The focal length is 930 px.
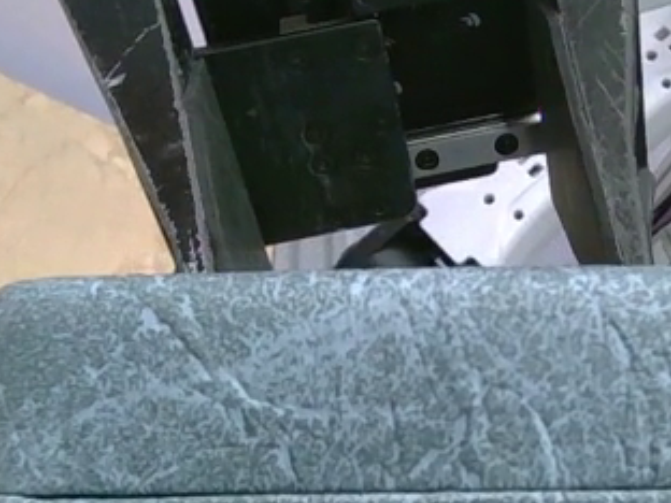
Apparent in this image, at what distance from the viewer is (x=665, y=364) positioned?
0.077 metres

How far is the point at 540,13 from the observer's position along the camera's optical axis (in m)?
0.176

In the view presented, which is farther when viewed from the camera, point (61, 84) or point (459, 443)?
point (61, 84)

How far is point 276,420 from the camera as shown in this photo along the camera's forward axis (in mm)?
75

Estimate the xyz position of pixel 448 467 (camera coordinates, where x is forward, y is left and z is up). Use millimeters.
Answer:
(74, -9, -18)

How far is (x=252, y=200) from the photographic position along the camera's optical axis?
208mm

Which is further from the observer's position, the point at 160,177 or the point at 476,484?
the point at 160,177

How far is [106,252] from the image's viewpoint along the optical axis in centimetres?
63.3

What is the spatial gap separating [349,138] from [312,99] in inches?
0.46

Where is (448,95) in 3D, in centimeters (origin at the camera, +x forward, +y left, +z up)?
(21.4, -2.6, 3.5)

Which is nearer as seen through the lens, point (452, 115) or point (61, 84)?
point (452, 115)

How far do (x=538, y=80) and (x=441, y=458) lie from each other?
12.9 centimetres

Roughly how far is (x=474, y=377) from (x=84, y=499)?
3.3 cm

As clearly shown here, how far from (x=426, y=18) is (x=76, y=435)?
0.485ft

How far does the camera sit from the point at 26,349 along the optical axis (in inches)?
3.24

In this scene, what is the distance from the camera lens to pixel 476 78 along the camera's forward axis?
0.212 m

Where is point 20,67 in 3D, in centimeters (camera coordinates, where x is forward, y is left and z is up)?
(75.6, 23.2, 13.6)

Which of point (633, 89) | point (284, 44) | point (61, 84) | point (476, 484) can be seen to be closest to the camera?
point (476, 484)

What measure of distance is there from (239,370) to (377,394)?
1.1 centimetres

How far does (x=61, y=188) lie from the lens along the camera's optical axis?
0.665 meters

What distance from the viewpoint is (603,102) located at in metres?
0.168

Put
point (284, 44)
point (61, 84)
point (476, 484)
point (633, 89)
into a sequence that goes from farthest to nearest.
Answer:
point (61, 84) → point (284, 44) → point (633, 89) → point (476, 484)

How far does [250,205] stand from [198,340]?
0.429ft
